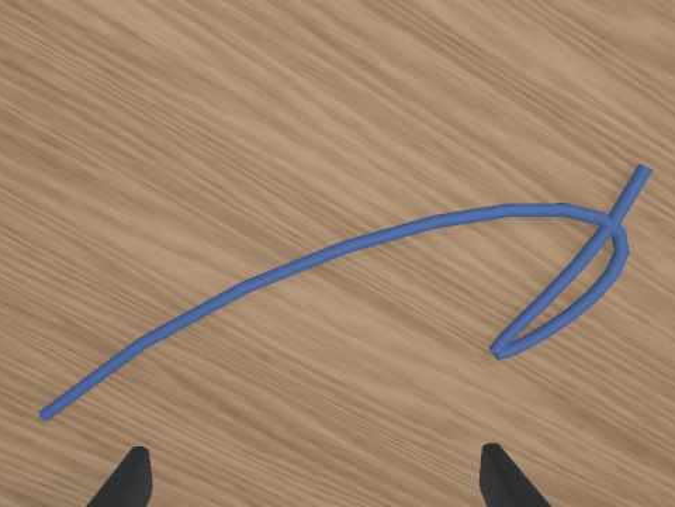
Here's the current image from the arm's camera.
Prompt: how far ahead along the gripper direction is the spot at pixel (405, 457)
Response: 10.2 centimetres

Prompt: How far ahead of the fingertips is the spot at pixel (629, 334), measured along the gripper's pointing direction?
Response: 10.4 centimetres

Prompt: The spot at pixel (350, 128) within 20 centimetres of the fingers' ends?
Response: yep

Prompt: On which side, left or right, of the fingers is the spot at pixel (405, 457)?
Response: right

